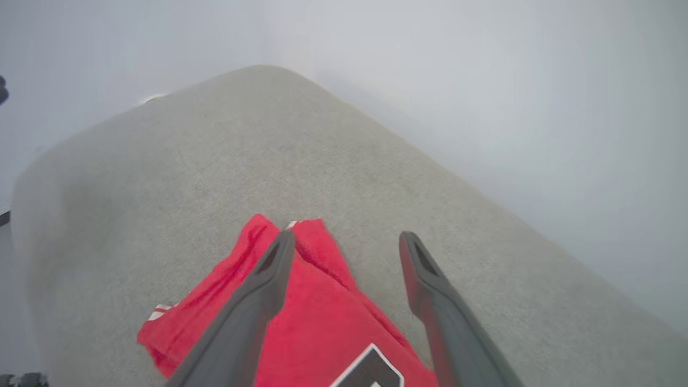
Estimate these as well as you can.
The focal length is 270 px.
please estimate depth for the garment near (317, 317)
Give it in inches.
roughly 7.8 in
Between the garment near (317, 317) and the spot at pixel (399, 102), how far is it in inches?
roughly 21.2 in
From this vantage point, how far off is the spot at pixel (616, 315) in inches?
roughly 10.1 in
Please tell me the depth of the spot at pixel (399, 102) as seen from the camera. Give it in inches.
roughly 23.6 in
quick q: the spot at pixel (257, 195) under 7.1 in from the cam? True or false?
false
